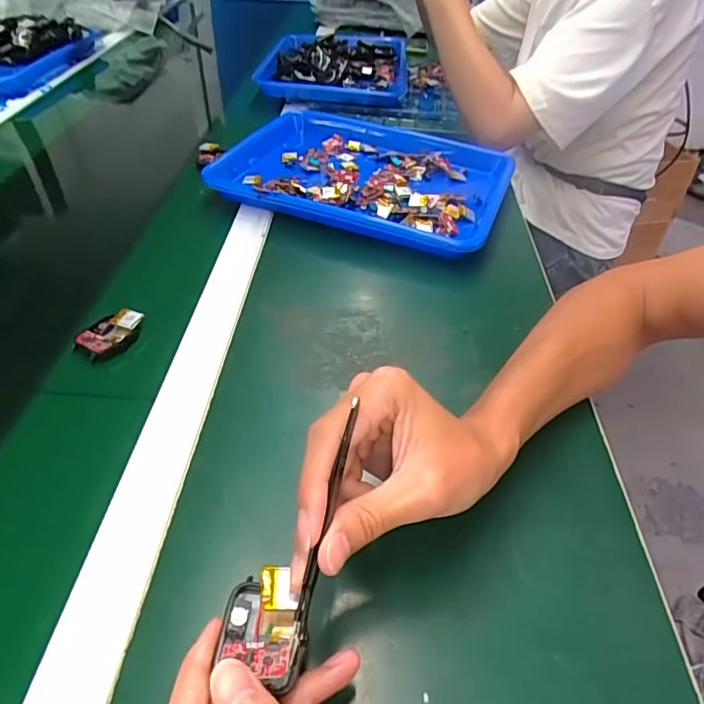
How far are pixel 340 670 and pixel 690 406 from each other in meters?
1.371

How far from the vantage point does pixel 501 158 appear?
2.132 feet

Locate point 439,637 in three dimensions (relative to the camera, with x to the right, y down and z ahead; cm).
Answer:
(4.8, 15.5, 28.0)

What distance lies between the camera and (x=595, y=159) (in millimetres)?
826

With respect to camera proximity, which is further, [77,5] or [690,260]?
[77,5]

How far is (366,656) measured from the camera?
274 millimetres

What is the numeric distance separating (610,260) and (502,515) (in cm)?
75.0

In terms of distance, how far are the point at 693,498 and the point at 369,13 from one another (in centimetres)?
133.9

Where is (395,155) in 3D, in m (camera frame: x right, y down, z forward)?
(0.057, -0.260, 0.669)

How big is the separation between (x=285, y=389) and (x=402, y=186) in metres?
0.329

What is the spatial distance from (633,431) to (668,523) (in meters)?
0.228

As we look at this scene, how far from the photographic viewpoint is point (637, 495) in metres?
1.134

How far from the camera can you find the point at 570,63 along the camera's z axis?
64.2cm

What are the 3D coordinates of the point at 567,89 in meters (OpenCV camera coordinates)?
(0.281, -0.342, 0.655)

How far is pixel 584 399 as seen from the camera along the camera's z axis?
15.16 inches

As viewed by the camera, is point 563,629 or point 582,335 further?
point 582,335

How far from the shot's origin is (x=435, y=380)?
0.425 m

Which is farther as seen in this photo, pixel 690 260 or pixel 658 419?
pixel 658 419

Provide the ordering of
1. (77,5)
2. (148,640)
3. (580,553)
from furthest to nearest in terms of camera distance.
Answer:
1. (77,5)
2. (580,553)
3. (148,640)

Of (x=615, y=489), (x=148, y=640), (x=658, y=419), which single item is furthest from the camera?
(x=658, y=419)

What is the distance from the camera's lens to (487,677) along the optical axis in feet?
0.880

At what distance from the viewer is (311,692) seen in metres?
0.232

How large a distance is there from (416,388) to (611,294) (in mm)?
228
